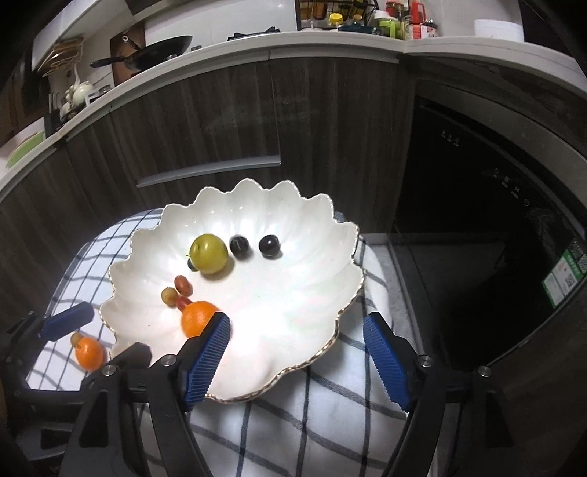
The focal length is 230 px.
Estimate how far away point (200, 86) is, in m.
0.480
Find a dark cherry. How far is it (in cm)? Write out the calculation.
Location: (239, 246)
Edge pixels: (233, 236), (247, 258)
Size in the image = sqrt((247 - 233)**2 + (258 - 236)**2) = 26 px
Real size ~ 3.4 cm
Distance = focal length * real size / size in the image = 230 * 3.4 / 26 = 30.1 cm
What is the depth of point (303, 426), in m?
0.142
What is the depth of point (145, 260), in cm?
25.2
